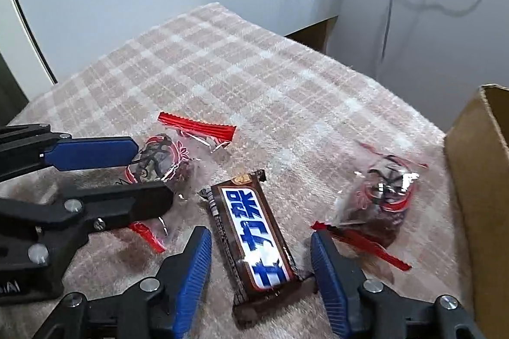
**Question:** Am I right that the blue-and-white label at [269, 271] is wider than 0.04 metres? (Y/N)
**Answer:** N

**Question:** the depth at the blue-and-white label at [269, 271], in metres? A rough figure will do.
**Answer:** Roughly 0.11 metres from the viewpoint.

